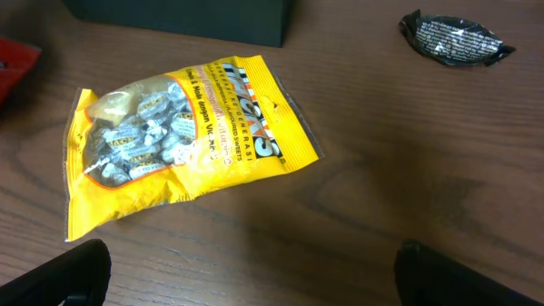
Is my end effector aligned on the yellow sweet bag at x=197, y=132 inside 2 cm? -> no
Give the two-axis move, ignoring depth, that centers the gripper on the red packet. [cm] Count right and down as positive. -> [-21.0, -4.3]
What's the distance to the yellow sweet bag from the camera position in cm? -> 18.8
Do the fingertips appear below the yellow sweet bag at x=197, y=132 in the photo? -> yes
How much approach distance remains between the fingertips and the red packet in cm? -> 18.1
